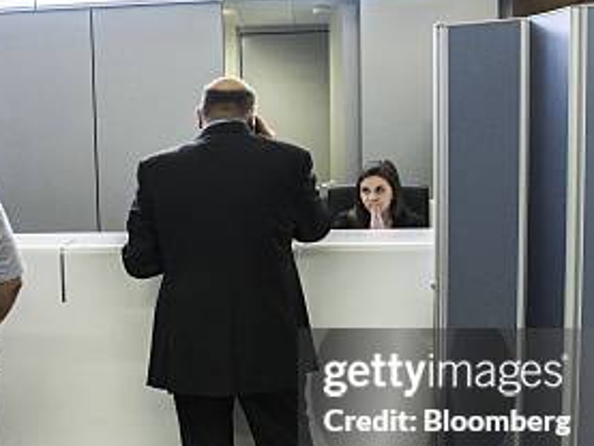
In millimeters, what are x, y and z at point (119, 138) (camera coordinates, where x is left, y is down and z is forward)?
(1068, -509, 5130)

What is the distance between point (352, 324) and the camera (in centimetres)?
276

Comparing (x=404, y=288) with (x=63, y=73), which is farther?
(x=63, y=73)

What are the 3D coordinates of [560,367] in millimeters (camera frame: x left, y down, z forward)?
(-676, 378, 2357)

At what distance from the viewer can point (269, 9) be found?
507 centimetres

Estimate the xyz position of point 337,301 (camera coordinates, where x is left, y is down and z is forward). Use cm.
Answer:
(-12, 25, 277)

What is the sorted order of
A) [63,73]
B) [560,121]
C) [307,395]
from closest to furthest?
1. [560,121]
2. [307,395]
3. [63,73]

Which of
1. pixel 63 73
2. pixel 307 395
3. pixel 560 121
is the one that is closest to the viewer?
pixel 560 121

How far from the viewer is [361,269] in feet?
9.08

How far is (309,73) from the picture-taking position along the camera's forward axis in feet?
17.3

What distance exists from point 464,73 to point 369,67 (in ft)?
8.71

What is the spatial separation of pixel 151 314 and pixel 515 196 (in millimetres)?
1152

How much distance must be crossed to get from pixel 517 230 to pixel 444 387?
51 centimetres

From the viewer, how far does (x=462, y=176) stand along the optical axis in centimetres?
247

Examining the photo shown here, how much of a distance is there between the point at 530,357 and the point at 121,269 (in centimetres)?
124

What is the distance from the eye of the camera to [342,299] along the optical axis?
2.77m

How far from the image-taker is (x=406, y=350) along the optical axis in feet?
9.02

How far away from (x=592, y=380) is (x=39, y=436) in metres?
1.70

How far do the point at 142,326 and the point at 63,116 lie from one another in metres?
2.72

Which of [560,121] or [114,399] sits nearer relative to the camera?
[560,121]

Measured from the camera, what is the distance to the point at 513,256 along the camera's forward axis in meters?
2.44

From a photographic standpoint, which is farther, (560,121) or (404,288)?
(404,288)

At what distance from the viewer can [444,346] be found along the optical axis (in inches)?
99.6
